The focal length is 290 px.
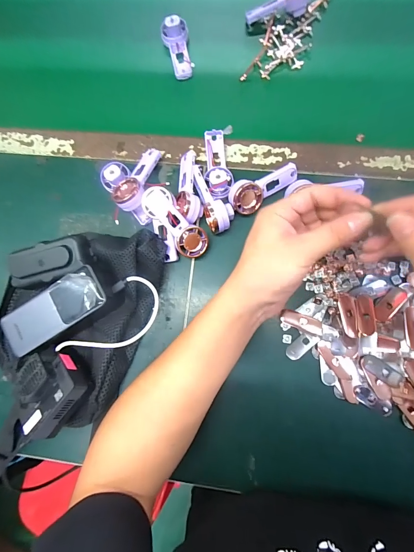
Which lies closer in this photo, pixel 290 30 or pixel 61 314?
pixel 61 314

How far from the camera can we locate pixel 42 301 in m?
0.33

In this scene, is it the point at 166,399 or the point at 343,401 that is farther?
the point at 343,401

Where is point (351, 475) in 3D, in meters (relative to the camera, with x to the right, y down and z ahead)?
(0.163, 0.225, 0.328)

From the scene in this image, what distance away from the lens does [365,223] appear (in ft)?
0.83

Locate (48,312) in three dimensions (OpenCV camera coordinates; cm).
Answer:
(-18.2, 4.2, 33.3)

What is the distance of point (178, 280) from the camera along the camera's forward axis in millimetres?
382

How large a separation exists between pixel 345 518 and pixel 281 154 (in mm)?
420

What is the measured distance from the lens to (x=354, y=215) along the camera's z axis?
0.830ft

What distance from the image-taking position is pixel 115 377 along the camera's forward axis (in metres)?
0.35

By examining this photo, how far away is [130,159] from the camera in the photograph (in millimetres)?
415

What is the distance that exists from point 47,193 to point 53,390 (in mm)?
276

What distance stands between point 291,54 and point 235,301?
0.38m

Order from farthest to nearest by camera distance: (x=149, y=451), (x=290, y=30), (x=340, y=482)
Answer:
1. (x=290, y=30)
2. (x=340, y=482)
3. (x=149, y=451)

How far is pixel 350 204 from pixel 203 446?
0.31 metres

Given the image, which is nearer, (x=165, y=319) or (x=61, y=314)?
(x=61, y=314)

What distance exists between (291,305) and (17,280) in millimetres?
345

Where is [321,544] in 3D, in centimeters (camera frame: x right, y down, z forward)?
(9.0, 21.1, 22.8)

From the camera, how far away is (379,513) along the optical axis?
12.11 inches

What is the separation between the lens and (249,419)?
14.01 inches

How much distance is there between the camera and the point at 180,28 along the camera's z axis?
0.42 metres

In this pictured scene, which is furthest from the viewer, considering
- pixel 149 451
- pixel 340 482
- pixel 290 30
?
pixel 290 30

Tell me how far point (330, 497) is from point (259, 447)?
0.295 feet
